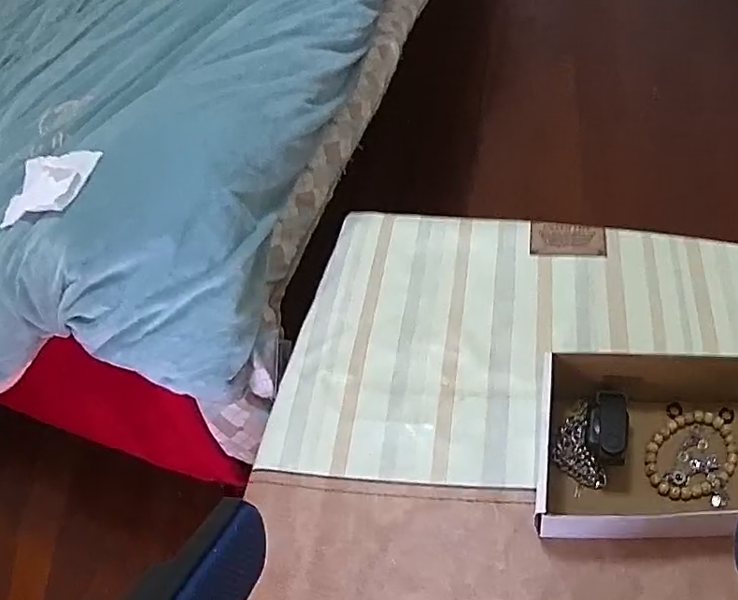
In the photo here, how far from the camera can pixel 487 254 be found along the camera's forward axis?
1.790 ft

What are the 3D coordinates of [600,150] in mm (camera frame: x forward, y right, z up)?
(1245, 532, 361)

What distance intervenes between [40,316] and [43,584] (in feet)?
2.481

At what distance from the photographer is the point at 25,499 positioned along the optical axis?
1026mm

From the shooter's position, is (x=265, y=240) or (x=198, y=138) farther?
(x=265, y=240)

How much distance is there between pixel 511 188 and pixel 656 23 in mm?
974

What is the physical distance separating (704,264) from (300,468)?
16.40 inches

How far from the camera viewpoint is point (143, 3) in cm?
100.2

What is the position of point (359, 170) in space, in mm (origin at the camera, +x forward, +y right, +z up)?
(1362, -30, 310)

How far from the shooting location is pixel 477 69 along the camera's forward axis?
1542 millimetres

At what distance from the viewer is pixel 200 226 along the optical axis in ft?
1.631

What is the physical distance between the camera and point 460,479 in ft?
1.381

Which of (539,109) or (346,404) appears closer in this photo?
(346,404)

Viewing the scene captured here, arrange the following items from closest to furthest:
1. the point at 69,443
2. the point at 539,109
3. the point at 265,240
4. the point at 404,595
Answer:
the point at 404,595
the point at 265,240
the point at 69,443
the point at 539,109

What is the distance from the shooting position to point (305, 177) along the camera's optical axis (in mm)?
684

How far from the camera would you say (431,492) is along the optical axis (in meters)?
0.420

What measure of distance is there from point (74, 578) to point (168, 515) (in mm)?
256

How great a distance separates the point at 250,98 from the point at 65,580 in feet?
3.049

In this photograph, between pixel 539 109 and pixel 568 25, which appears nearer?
pixel 539 109

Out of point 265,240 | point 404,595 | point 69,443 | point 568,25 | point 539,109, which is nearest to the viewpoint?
point 404,595

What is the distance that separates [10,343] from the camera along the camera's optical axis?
0.497 meters

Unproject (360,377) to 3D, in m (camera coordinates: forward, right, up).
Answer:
(0.497, -0.008, -0.066)

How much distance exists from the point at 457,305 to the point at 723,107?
124.8 centimetres
